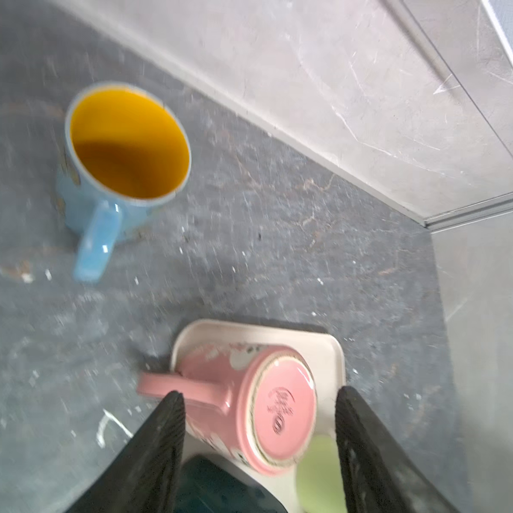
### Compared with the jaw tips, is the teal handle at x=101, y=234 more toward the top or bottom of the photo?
top

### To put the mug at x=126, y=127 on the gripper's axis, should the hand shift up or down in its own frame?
up

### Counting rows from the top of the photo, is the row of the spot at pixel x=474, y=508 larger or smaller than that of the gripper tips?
larger

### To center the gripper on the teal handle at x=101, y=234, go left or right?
left

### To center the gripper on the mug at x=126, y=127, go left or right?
left

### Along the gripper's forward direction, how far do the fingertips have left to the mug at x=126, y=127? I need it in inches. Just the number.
7.5

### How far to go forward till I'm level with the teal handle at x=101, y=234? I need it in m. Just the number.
0.112

